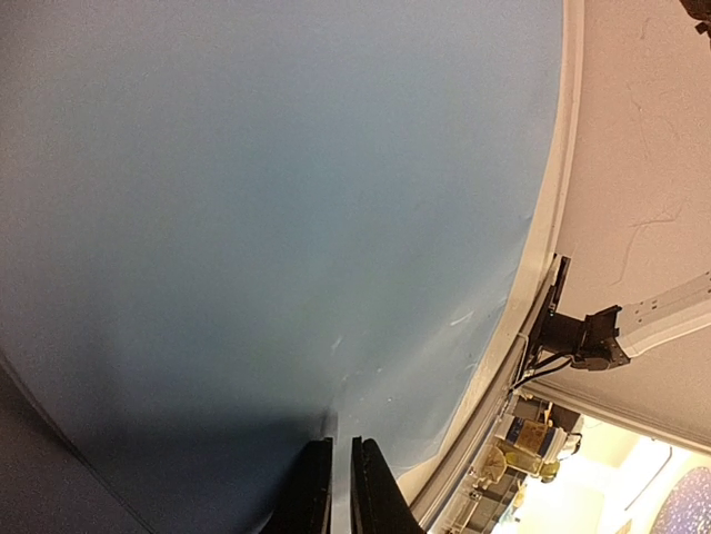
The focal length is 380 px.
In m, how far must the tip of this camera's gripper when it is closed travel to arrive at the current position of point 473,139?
0.115

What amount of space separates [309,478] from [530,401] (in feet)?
2.953

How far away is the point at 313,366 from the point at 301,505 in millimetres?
32

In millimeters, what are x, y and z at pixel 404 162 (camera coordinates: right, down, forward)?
(15, -25, 95)

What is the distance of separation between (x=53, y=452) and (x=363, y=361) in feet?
0.270

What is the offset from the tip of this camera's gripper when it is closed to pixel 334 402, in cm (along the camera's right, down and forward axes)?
(-0.3, -1.4, 0.4)

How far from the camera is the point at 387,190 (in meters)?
0.091

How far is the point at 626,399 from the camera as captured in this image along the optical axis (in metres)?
0.619

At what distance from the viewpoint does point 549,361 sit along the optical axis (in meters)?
0.509

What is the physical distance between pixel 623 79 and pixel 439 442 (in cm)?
63.1

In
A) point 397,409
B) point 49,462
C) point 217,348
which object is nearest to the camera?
point 49,462

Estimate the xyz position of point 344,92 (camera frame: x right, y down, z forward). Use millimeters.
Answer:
(0, -32, 68)

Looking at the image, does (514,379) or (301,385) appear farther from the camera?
(514,379)

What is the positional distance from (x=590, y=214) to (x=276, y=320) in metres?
0.696

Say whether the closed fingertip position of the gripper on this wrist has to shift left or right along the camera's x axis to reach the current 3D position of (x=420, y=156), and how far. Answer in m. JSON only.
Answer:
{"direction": "right", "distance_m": 0.020}

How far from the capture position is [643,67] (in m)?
0.436

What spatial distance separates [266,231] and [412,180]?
53mm

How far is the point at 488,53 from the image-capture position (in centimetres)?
12.8

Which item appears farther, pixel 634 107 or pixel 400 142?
pixel 634 107

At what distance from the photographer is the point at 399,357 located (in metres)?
0.128

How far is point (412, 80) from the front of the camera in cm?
8.7

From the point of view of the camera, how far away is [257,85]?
0.052 meters

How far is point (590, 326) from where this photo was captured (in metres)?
0.476

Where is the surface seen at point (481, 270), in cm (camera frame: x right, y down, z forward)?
(7.1, 0.6, 18.9)

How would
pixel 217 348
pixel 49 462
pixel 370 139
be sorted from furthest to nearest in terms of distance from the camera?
pixel 370 139, pixel 217 348, pixel 49 462

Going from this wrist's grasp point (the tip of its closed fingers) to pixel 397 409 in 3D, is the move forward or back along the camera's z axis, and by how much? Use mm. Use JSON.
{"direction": "forward", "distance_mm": 48}

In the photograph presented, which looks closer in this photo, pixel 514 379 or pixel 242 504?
pixel 242 504
